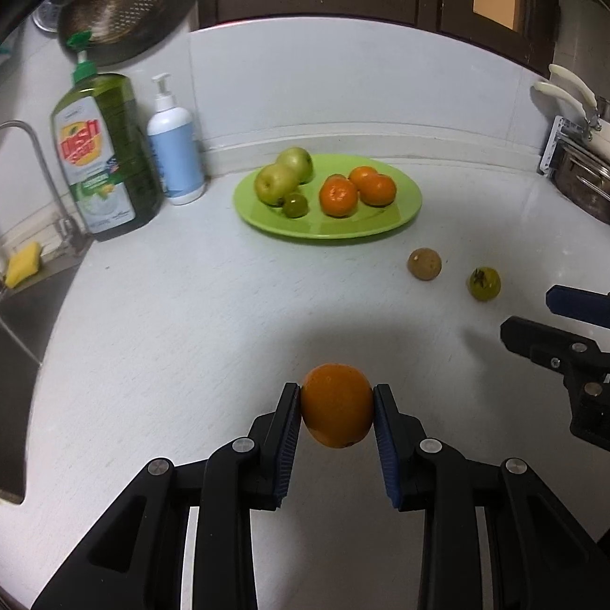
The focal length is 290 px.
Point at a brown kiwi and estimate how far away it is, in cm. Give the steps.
Position in the image: (424, 264)
Edge pixels: (408, 256), (440, 271)
Span in pixels = sqrt((440 - 408)^2 + (271 - 256)^2) = 35 px
Physical span: about 3.1 cm
Distance from the camera = focal length * physical span / span in pixels = 290 * 3.1 / 35 = 25.7 cm
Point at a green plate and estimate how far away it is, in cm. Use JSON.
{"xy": [386, 220], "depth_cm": 27.4}
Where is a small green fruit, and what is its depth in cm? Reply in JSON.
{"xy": [295, 205], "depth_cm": 27.8}
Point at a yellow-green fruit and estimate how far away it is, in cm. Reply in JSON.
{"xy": [484, 283], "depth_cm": 21.6}
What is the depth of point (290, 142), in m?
0.381
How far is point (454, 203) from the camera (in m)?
0.344
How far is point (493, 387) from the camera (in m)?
0.181
